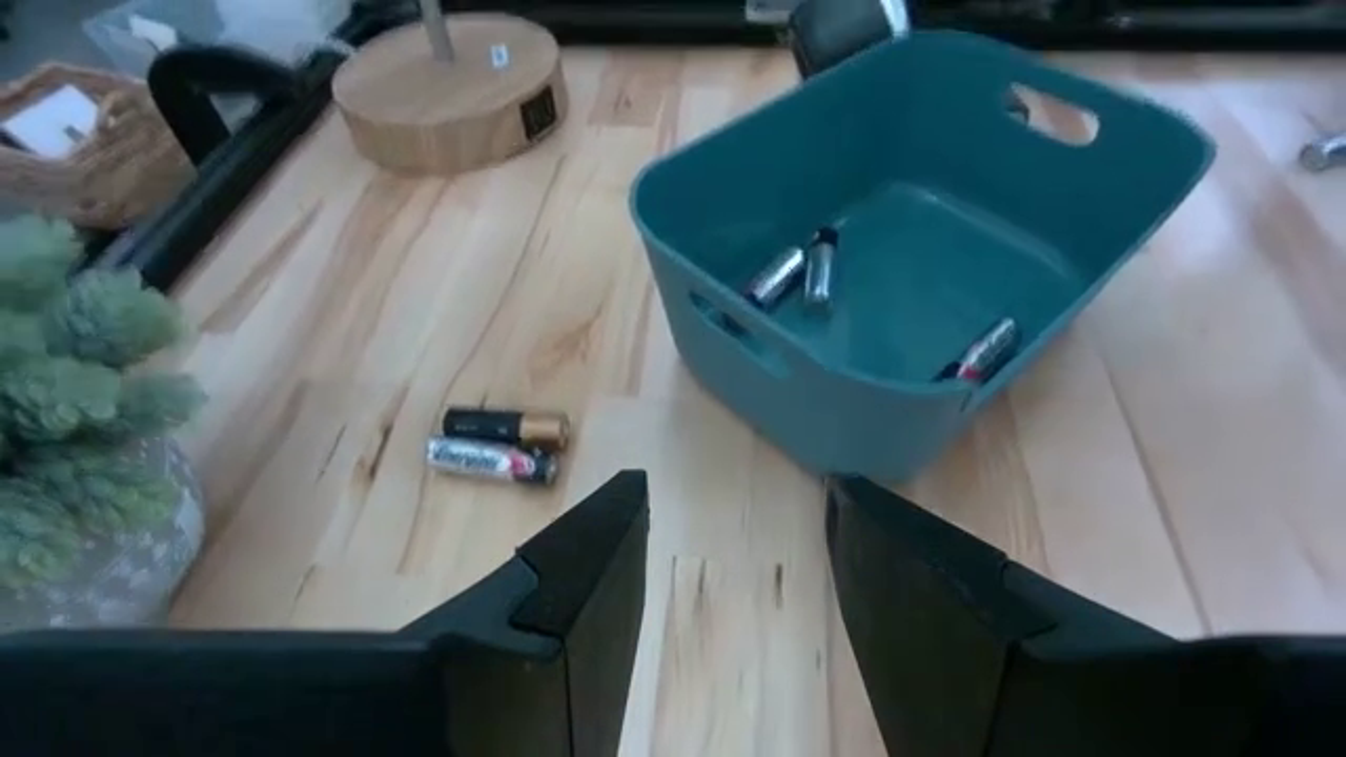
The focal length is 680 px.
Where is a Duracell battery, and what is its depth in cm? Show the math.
Pixel: (531, 430)
Endpoints: (442, 424), (568, 433)
Size in pixels = √((568 − 442)² + (433 − 424)²) = 126 px
Actual size ≈ 5.0 cm
Distance from the camera = focal length × actual size ÷ size in pixels = 680 × 5.0 ÷ 126 = 27.0 cm
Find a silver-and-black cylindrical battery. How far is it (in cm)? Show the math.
Pixel: (478, 459)
Endpoints: (428, 451), (558, 469)
Size in pixels = √((558 − 428)² + (469 − 451)²) = 131 px
Actual size ≈ 5.1 cm
Distance from the camera = focal length × actual size ÷ size in pixels = 680 × 5.1 ÷ 131 = 26.5 cm
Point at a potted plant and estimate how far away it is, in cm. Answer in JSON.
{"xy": [99, 497], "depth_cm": 17.7}
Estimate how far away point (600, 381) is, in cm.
29.3
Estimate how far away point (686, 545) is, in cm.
24.3
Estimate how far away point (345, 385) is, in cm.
29.6
